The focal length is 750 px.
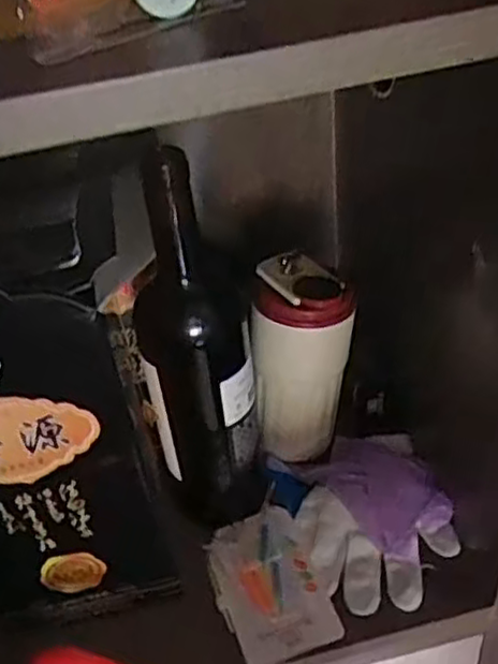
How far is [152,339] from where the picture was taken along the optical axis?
470mm

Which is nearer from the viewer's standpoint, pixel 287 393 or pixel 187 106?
pixel 187 106

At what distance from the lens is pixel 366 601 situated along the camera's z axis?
521mm

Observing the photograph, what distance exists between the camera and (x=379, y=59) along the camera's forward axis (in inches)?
9.96

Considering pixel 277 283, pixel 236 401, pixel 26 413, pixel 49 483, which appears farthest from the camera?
pixel 277 283

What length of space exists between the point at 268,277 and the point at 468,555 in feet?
0.822

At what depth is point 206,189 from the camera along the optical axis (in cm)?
61.2

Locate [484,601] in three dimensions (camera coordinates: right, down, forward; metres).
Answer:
(0.163, 0.187, 0.512)

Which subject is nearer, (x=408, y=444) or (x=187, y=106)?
(x=187, y=106)

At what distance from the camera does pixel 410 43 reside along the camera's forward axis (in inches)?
10.07

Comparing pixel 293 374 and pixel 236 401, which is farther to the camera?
pixel 293 374

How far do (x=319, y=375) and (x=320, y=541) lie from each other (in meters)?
0.122

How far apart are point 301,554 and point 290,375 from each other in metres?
0.131

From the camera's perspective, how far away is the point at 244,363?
0.491 meters

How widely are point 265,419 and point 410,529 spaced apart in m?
0.136

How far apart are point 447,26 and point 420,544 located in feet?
1.298

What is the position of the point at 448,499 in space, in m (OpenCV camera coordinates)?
(0.149, 0.125, 0.556)

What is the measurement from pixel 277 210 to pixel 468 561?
12.43 inches

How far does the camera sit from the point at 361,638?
50.1cm

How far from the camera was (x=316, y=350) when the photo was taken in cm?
54.3

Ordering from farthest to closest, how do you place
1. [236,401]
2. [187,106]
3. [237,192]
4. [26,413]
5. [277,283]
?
[237,192]
[277,283]
[236,401]
[26,413]
[187,106]

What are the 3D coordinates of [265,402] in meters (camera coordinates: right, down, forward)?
(0.013, 0.055, 0.578)

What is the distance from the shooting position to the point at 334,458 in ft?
1.976
